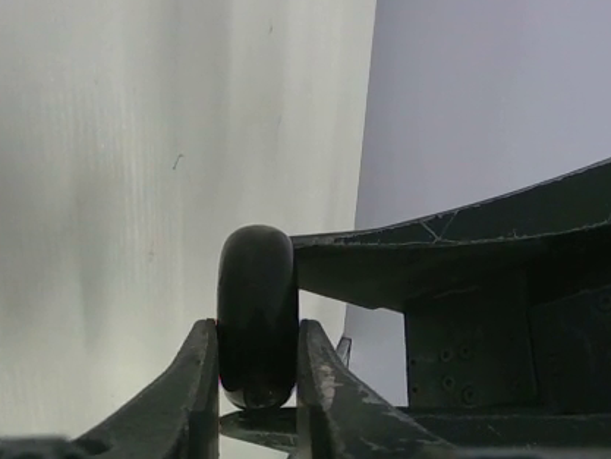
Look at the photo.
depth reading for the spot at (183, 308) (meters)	0.244
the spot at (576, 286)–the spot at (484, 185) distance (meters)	0.594
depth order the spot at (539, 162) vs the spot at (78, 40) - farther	spot at (539, 162)
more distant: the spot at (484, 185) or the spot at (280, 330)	spot at (484, 185)
